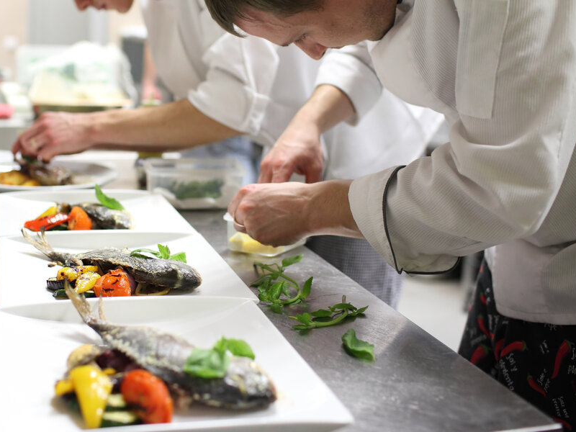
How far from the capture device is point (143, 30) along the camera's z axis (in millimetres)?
5968

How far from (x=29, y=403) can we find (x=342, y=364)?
0.37 meters

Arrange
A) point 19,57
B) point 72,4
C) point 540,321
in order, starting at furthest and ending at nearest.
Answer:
point 72,4 → point 19,57 → point 540,321

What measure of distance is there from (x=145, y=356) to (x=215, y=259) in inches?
17.2

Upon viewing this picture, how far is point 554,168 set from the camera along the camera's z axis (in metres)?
0.76

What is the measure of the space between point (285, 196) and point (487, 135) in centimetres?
38

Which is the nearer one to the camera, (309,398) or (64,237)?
(309,398)

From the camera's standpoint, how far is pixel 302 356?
2.66 ft

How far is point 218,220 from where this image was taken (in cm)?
153

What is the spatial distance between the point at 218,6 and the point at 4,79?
4.29 metres

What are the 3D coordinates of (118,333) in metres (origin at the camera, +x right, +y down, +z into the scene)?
(-0.21, 0.14, 0.74)

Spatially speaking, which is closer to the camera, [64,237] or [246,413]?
[246,413]

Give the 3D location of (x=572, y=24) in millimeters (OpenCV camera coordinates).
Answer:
(336, -226, 730)

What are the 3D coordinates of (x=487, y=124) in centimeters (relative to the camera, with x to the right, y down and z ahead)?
(25, -12, 79)

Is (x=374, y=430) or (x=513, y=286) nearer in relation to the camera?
(x=374, y=430)

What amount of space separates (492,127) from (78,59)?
10.2 ft

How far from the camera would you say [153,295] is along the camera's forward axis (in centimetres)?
95

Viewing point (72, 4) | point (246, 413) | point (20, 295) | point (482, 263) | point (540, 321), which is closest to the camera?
point (246, 413)

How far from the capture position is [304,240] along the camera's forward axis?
125 centimetres

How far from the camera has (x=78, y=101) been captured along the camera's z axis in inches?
110

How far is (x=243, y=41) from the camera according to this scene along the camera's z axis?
169 cm

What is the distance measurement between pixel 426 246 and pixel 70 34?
717 cm

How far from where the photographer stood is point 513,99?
0.75 metres
